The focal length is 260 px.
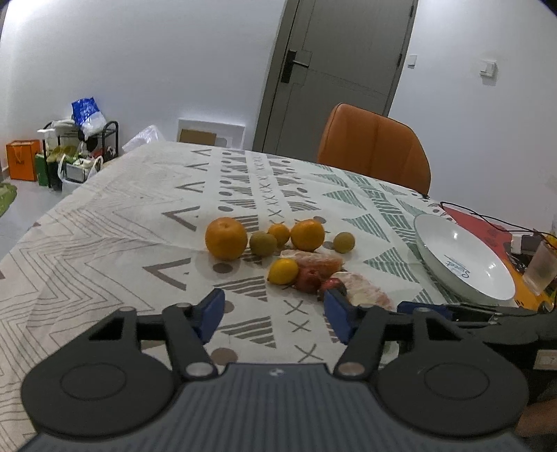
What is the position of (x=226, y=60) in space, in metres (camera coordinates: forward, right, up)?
(1.341, -0.309, 1.075)

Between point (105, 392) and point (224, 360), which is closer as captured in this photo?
point (105, 392)

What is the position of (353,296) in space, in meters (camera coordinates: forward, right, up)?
(0.227, 0.072, -0.060)

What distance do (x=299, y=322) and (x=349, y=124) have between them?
0.72 metres

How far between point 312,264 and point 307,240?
0.04 meters

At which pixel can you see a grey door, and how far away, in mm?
[334,70], 1424 mm

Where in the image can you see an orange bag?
(22, 160)

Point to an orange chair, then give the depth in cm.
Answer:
[374, 146], 82.6 cm

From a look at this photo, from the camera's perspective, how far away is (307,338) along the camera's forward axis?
0.627 feet

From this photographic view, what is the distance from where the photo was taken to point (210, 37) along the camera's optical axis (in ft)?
4.06

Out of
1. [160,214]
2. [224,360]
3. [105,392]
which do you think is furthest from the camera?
[160,214]

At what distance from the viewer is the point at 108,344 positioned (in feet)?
0.20

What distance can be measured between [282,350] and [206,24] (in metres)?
1.76

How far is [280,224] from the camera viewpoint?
0.28 metres

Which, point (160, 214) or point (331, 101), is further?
point (331, 101)

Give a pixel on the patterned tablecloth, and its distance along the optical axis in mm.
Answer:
(104, 222), 242 mm

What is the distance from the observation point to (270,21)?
1.21 meters

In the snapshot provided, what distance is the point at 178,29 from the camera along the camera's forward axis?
3.841ft

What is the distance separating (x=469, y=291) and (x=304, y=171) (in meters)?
0.36

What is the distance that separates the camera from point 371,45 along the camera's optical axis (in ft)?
4.33

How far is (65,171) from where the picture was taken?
1.20 metres
